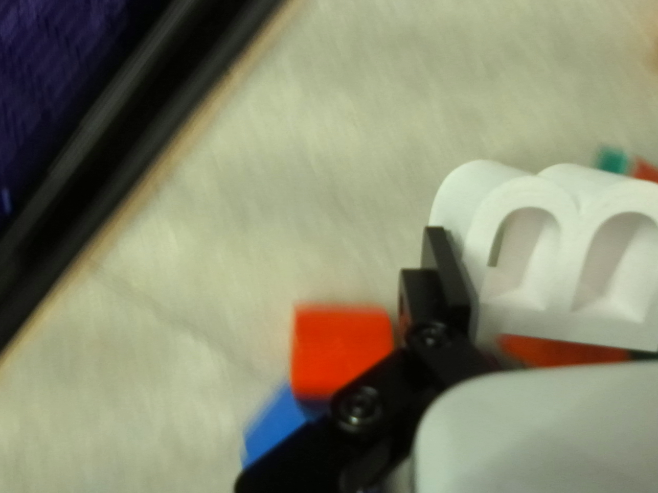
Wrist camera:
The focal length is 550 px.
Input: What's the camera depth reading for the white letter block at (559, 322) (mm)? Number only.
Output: 155
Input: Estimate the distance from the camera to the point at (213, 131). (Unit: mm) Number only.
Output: 219
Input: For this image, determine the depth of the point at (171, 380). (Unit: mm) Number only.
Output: 254
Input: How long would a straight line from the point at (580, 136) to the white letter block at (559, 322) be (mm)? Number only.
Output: 113
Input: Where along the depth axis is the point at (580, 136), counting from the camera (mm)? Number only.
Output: 233
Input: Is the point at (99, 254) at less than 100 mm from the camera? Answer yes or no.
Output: no
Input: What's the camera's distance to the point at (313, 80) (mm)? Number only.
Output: 216
